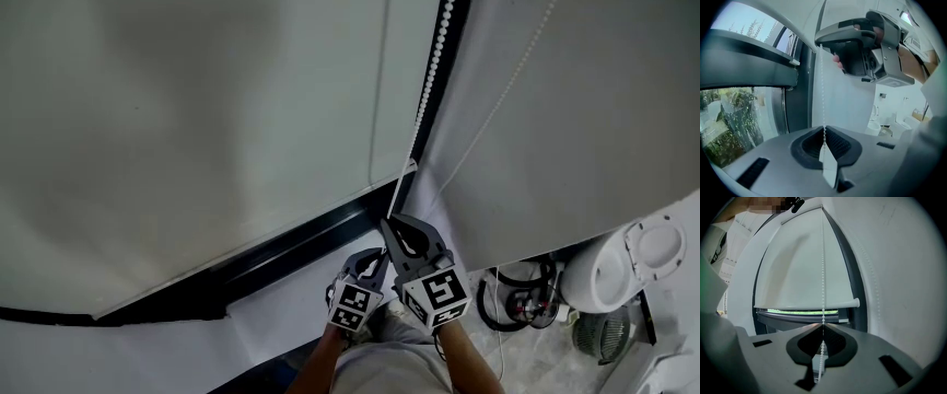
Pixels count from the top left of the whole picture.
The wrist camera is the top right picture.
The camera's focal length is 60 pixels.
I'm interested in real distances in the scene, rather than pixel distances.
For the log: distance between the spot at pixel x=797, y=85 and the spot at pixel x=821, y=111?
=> approx. 14.0 centimetres
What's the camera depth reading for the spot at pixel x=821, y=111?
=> approx. 23.2 centimetres
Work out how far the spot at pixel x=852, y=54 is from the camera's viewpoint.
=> approx. 9.0 centimetres
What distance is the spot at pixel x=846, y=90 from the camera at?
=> approx. 19.3 centimetres
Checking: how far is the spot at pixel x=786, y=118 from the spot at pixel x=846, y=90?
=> approx. 30.7 centimetres
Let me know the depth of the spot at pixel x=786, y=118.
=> approx. 26.0 centimetres
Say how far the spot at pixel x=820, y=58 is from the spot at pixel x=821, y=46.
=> approx. 12.3 centimetres
